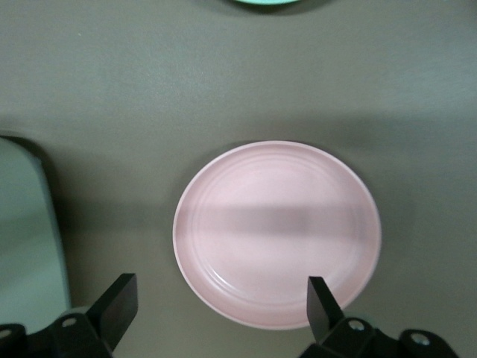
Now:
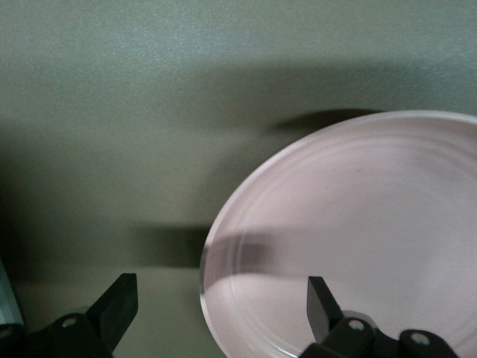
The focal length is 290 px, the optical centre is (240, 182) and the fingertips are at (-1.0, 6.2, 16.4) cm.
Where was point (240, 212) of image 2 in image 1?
[196, 197]
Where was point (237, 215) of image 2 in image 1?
[194, 199]
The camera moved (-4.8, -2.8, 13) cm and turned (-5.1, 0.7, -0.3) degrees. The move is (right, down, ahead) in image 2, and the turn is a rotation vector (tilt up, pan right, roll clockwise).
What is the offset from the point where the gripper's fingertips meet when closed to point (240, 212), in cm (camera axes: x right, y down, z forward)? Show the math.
In image 1: (196, 197)
Lens distortion: small
Without the rotation = (196, 197) rotated by (5.1, -0.7, 0.3) degrees = (192, 171)
Disparity in x = 192 - 240 = -48 px
Pixels from centre = 192 - 240 = -48 px
Depth = (focal length * move right - pixels from centre * move ahead) / disparity = (290 * (-4.8) - (-48) * 13) / (-48) = (-1392 - (-624)) / (-48) = -768 / (-48) = 16.0 cm
Right of the camera = (x - centre x) * depth / focal length = (240 - 240) * 16.0 / 290 = 0.0 cm
Down from the camera = (y - centre y) * depth / focal length = (212 - 182) * 16.0 / 290 = 1.7 cm
From the fingertips = (right, down, depth) - fingertips = (0.0, 1.7, 16.0) - (-1.0, 6.2, 16.4) = (1.0, -4.5, -0.4) cm
Would the fingertips close on that exact spot? no
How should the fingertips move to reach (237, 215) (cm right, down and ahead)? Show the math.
In image 1: (194, 199)
Lens distortion: small
Without the rotation = (194, 199) rotated by (5.1, -0.7, 0.3) degrees = (190, 173)
Disparity in x = 190 - 237 = -47 px
Pixels from centre = 190 - 240 = -50 px
Depth = (focal length * move right - pixels from centre * move ahead) / disparity = (290 * (-4.8) - (-50) * 13) / (-47) = (-1392 - (-650)) / (-47) = -742 / (-47) = 15.8 cm
Right of the camera = (x - centre x) * depth / focal length = (237 - 240) * 15.8 / 290 = -0.2 cm
Down from the camera = (y - centre y) * depth / focal length = (215 - 182) * 15.8 / 290 = 1.8 cm
From the fingertips = (right, down, depth) - fingertips = (-0.2, 1.8, 15.8) - (-1.0, 6.2, 16.4) = (0.8, -4.4, -0.6) cm
Would the fingertips close on that exact spot? no
